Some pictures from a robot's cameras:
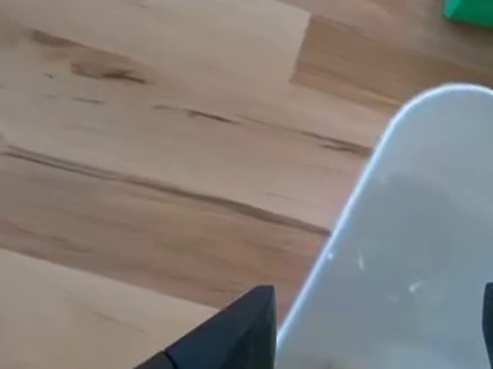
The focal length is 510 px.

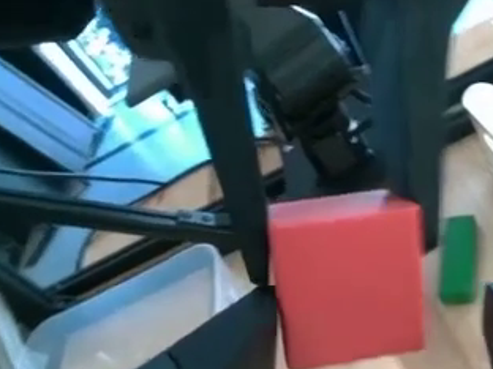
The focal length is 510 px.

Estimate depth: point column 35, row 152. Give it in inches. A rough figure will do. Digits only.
116
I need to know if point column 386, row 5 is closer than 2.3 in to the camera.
no
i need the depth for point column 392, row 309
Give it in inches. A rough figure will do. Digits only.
4
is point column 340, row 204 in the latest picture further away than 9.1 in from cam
no
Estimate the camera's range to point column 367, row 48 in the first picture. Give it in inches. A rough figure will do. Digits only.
9
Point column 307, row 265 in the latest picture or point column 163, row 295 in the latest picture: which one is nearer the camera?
point column 307, row 265 in the latest picture
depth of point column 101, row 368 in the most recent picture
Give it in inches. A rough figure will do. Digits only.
21
